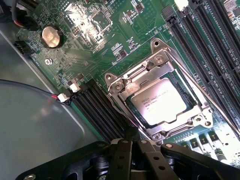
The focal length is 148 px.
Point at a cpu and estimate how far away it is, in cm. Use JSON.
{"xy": [163, 103], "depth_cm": 14.3}
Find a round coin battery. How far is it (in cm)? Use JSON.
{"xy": [52, 36], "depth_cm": 14.7}
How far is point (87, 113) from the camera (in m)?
0.173
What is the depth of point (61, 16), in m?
0.142
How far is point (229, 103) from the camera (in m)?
0.134
